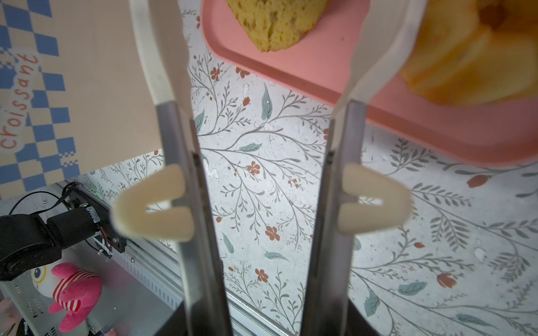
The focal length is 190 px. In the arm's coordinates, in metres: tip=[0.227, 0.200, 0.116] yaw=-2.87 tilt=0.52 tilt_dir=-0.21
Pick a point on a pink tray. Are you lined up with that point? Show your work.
Pink tray: pixel (488, 134)
Where the gripper would land: (313, 195)
Offset right in the image ≈ 0.109 m
Offset up in the image ≈ 0.061 m
Image right, in the arm's axes = (cos(yaw), sin(yaw)) = (cos(-2.87), sin(-2.87)) = (-0.963, -0.268)
Image up, in the arm's axes = (-sin(yaw), cos(yaw)) = (0.268, -0.963)
Move = offset right * image right + offset up * image up = 0.109 * (-0.963, -0.268) + 0.061 * (0.268, -0.963) = (-0.089, -0.088) m
New position = tip + move = (0.227, 0.200) + (-0.089, -0.088) = (0.138, 0.112) m
Distance to move = sqrt((-0.089)^2 + (-0.088)^2) = 0.125 m
Lined up (within 0.02 m)? 0.125 >= 0.02, so no
